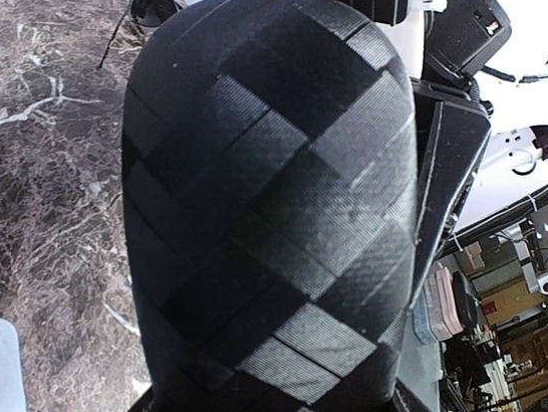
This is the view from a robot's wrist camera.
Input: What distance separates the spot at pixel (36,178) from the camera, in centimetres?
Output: Looking through the camera, the spot at pixel (36,178) is about 20.3cm away.
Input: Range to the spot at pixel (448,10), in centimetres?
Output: From the lens, the spot at pixel (448,10) is about 15.3cm away.
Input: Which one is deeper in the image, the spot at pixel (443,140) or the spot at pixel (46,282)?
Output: Comparing the spot at pixel (443,140) and the spot at pixel (46,282), the more distant object is the spot at pixel (46,282).
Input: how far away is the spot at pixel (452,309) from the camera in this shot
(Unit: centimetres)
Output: The spot at pixel (452,309) appears at a camera distance of 64.4cm.
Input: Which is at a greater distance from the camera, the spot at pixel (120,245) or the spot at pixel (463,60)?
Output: Between the spot at pixel (120,245) and the spot at pixel (463,60), the more distant from the lens is the spot at pixel (120,245).
